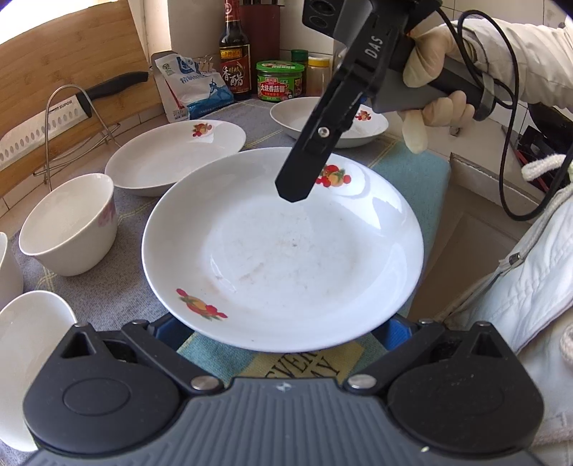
Kindly provide the distance between point (80, 185) and point (268, 84).
A: 16.2 inches B: 25.1 inches
Answer:
A
What is the depth value of point (268, 84)?
A: 13.0 inches B: 27.4 inches C: 8.9 inches D: 18.8 inches
Answer:
D
Could you estimate how far point (171, 53) is from the camera?
A: 15.4 inches B: 31.7 inches
Answer:
A
In terms of distance from the camera, by what margin does point (80, 185) exceed point (418, 243)?
A: 6.9 inches B: 15.2 inches C: 3.2 inches
Answer:
C
